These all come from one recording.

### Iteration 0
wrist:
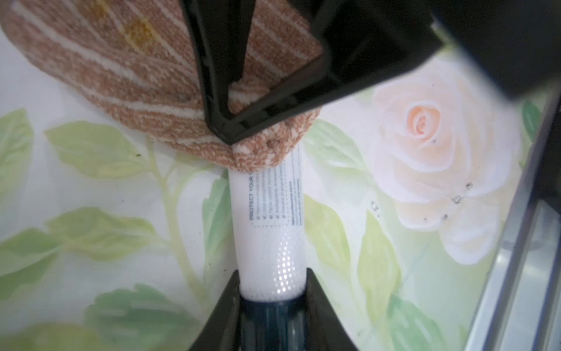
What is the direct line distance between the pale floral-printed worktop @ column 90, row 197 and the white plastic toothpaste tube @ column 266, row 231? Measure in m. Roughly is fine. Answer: Roughly 0.09 m in a straight line.
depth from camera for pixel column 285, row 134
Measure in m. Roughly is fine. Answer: The depth is 0.09 m.
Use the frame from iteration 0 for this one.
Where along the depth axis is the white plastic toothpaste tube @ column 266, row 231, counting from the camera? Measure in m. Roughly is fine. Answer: 0.08 m.

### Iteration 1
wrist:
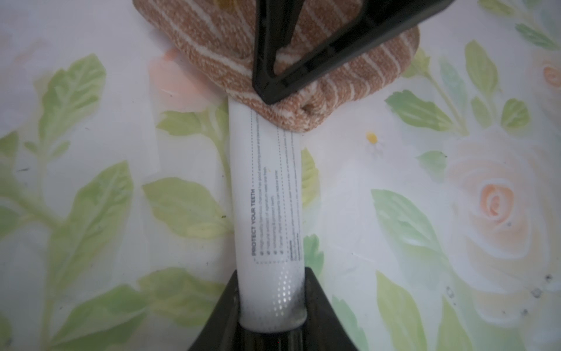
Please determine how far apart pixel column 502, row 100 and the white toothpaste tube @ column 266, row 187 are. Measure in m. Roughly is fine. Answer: I'd say 0.21 m.

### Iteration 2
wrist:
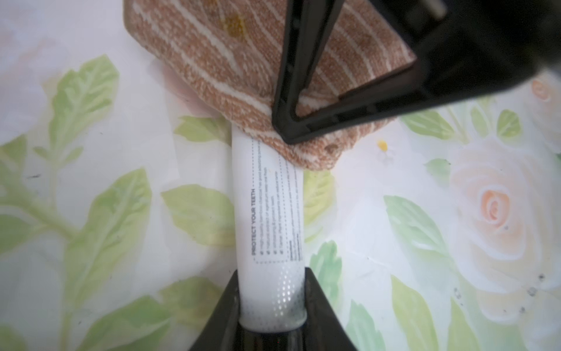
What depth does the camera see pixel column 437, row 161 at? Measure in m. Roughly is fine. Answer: Approximately 0.14 m.

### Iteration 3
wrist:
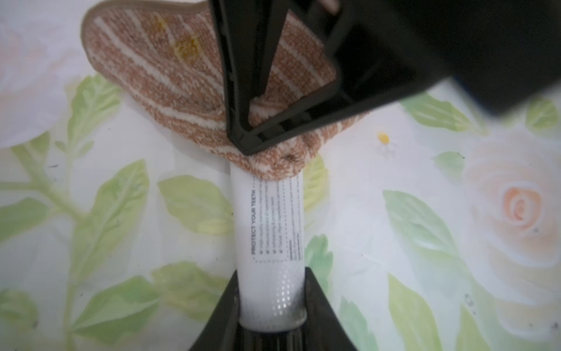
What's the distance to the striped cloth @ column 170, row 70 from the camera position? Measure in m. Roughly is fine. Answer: Roughly 0.10 m from the viewpoint.
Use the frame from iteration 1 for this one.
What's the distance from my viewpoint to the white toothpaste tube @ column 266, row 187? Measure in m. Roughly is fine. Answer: Approximately 0.09 m.

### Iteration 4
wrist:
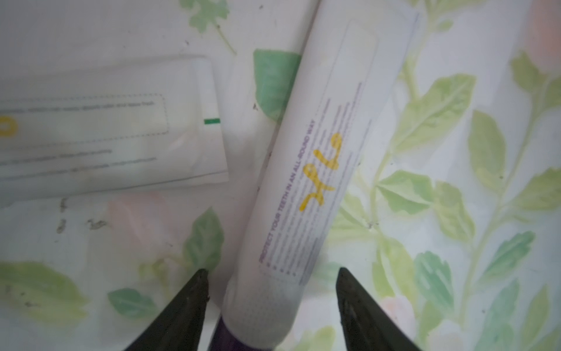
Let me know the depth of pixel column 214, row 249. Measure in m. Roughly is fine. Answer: I'd estimate 0.09 m.
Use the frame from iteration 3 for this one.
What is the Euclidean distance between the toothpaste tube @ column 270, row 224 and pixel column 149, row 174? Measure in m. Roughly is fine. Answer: Close to 0.07 m.
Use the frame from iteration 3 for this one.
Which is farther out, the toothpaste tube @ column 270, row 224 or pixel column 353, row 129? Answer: Farther: pixel column 353, row 129
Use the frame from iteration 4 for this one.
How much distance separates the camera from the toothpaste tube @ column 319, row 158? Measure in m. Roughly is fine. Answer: 0.09 m, roughly.
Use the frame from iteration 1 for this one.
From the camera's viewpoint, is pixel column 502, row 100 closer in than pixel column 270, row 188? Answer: No.
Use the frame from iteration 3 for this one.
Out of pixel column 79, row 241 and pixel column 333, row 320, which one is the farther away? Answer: Pixel column 79, row 241 is more distant.
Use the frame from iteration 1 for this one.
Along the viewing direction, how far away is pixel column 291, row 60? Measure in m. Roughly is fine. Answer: Looks like 0.10 m.
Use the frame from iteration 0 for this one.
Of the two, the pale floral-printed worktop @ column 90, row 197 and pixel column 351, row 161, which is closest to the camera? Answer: The pale floral-printed worktop @ column 90, row 197 is closer.
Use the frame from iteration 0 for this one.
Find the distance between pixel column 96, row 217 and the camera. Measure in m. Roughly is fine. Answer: It's roughly 0.09 m from the lens.
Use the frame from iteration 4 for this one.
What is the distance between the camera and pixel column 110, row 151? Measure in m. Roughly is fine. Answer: 0.08 m from the camera.
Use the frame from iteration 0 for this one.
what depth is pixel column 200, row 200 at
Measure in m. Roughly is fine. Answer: About 0.10 m from the camera.
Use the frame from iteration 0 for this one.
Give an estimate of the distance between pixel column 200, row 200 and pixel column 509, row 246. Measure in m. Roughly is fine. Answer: They're about 0.20 m apart.
